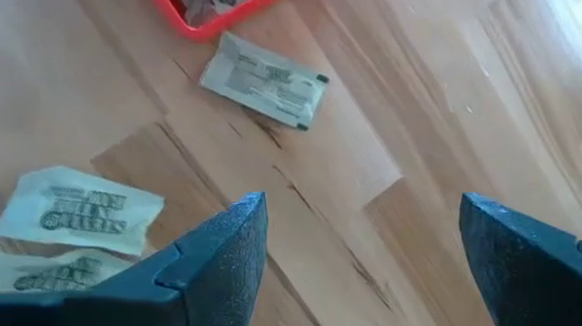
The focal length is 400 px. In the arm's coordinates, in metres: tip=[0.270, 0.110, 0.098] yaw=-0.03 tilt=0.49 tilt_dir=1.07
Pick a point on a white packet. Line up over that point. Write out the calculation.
White packet: pixel (74, 209)
Where the gripper would land: (301, 189)
Error right in the picture ≈ -0.108 m
Error up in the picture ≈ -0.009 m
Picture right, in the arm's axes = (cos(yaw), sin(yaw)) = (cos(-0.03), sin(-0.03)) = (1.000, -0.030)
Picture up, in the arm's axes = (-sin(yaw), cos(yaw)) = (0.030, 1.000)
Move = error right * picture right + error up * picture up = -0.108 * (1.000, -0.030) + (-0.009) * (0.030, 1.000) = (-0.108, -0.006) m
New position = tip + move = (0.270, 0.110) + (-0.108, -0.006) = (0.162, 0.104) m
Length of the move = sqrt((-0.108)^2 + (-0.006)^2) = 0.108 m
Lined up before the move (within 0.02 m)? 0.108 >= 0.02, so no
